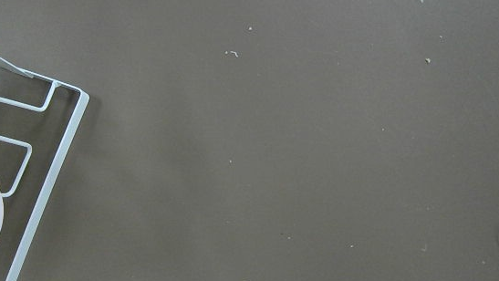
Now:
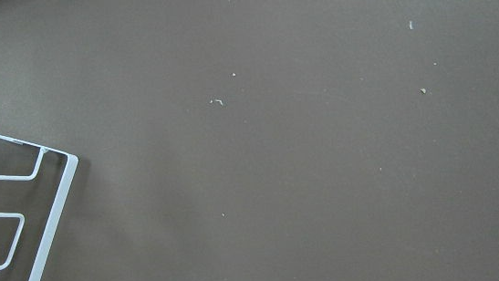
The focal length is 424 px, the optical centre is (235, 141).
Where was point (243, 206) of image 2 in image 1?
[250, 155]
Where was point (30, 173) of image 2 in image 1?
[40, 106]
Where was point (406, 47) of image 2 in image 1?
[415, 19]
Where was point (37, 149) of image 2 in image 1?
[49, 83]
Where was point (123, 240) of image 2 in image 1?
[130, 178]
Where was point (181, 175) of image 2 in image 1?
[192, 121]
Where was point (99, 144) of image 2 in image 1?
[112, 84]
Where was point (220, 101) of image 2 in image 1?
[235, 53]
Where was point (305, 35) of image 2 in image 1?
out of view
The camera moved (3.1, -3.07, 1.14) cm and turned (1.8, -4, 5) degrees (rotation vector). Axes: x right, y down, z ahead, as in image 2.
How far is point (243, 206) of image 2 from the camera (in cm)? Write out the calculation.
Same point in image 1: (250, 155)
Lens distortion: small
With the camera's turn undone = (250, 155) rotated by (-1.8, 4, -5) degrees = (282, 166)
Disparity in y = 166 - 206 = -40 px
Pixels from centre = 166 - 141 = 25 px
Depth = (focal length × move down - pixels from centre × move ahead) / disparity = (424 × (-3.07) - 25 × 1.14) / (-40) = (-1301.68 - 28.5) / (-40) = -1330.18 / (-40) = 33.3 cm
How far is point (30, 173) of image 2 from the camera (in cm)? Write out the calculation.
Same point in image 1: (40, 106)
Lens distortion: small
With the camera's turn undone = (40, 106) rotated by (-1.8, 4, -5) degrees = (73, 136)
Disparity in x = 73 - 30 = 43 px
Pixels from centre = 73 - 235 = -162 px
Depth = (focal length × move right - pixels from centre × move ahead) / disparity = (424 × 3.1 - (-162) × 1.14) / 43 = (1314.4 - (-184.68)) / 43 = 1499.08 / 43 = 34.9 cm
